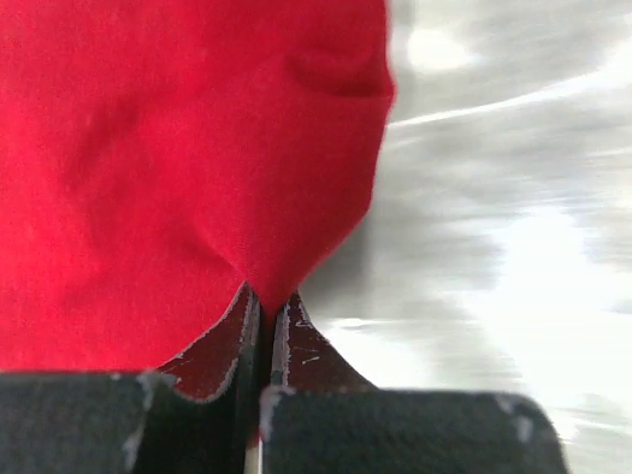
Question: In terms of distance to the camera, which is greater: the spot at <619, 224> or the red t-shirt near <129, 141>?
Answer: The red t-shirt near <129, 141>.

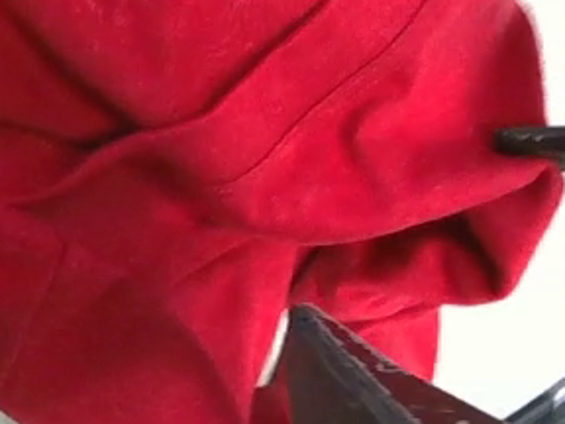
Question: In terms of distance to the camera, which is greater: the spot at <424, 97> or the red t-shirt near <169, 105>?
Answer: The spot at <424, 97>.

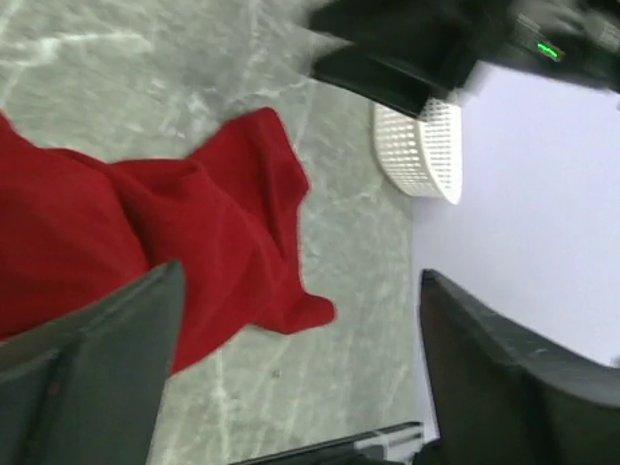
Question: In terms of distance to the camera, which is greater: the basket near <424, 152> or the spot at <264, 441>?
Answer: The basket near <424, 152>.

